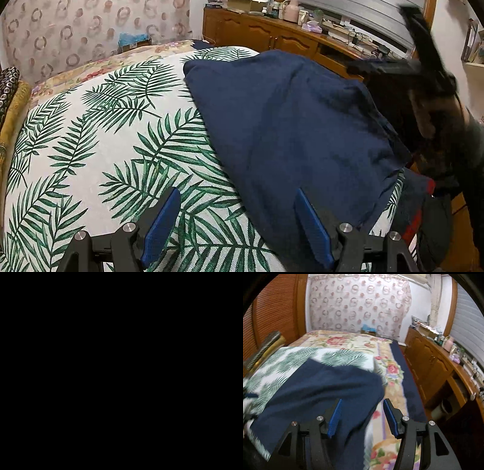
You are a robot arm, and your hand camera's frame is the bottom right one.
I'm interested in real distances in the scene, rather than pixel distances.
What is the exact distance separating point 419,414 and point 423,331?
4.813 feet

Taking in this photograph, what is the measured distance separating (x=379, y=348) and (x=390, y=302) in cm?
132.2

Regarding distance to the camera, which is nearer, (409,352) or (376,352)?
(376,352)

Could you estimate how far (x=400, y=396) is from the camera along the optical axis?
54.1 cm

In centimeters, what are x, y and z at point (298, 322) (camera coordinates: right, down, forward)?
(-93.8, -77.2, 93.6)

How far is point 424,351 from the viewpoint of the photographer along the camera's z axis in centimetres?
121.8

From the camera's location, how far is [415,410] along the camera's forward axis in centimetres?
46.5

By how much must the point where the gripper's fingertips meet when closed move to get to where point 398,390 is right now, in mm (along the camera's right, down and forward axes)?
(220, 55, 452)

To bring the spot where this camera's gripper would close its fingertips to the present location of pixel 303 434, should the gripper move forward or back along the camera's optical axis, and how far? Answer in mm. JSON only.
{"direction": "back", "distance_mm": 72}

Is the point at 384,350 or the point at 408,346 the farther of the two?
the point at 408,346

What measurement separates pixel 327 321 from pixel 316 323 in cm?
32.7

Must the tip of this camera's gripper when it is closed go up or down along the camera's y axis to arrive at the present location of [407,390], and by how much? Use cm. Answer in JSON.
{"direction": "down", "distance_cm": 5.9}

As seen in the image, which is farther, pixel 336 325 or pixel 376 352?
pixel 336 325

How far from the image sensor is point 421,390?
1216mm

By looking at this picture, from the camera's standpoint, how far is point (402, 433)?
6.2 cm

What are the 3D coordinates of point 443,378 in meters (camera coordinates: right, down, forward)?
(0.920, 0.033, 0.798)

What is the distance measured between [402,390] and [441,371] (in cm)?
73.2

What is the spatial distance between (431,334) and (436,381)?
0.838 metres

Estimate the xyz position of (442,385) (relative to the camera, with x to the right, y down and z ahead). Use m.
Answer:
(0.923, 0.106, 0.819)

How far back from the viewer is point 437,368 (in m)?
0.925

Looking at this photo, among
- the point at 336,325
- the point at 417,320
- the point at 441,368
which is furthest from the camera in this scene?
the point at 336,325

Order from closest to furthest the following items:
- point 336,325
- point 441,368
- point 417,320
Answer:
point 441,368 < point 417,320 < point 336,325

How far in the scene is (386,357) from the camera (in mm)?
917

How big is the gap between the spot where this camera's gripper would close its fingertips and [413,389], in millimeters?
595

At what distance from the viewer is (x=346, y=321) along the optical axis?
1.822 meters

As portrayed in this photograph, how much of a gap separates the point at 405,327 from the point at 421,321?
430 mm

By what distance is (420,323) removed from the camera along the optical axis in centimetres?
137.8
